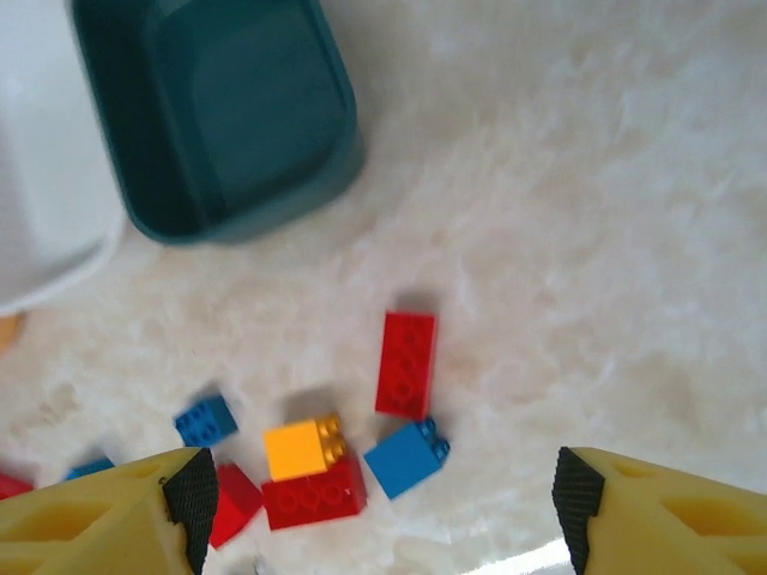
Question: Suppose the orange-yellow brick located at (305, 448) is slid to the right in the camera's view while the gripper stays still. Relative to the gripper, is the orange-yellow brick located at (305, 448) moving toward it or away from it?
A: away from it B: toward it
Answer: B

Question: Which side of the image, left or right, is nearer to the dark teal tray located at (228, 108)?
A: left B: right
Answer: A

